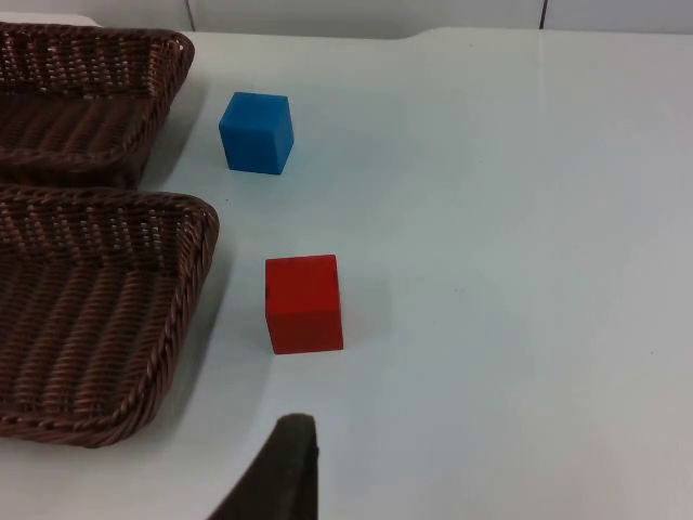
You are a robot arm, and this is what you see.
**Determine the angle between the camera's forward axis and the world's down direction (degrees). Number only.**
42

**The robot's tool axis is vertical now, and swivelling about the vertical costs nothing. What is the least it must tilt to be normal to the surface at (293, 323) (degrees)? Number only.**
88

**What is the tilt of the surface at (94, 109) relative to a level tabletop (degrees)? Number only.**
3

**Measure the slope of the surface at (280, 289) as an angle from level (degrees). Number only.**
1

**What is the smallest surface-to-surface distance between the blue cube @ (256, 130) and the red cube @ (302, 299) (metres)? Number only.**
0.144

